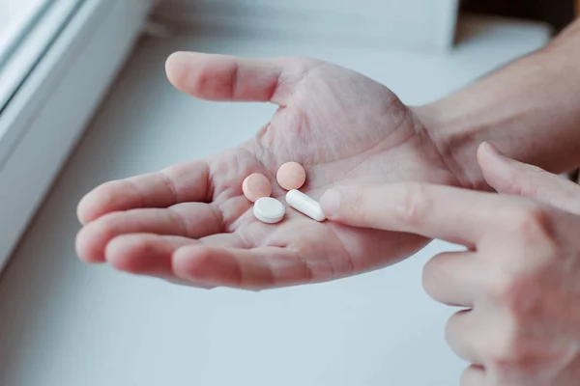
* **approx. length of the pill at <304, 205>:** 0.7 inches
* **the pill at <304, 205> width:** 0.3 inches
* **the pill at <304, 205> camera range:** 17.1 inches
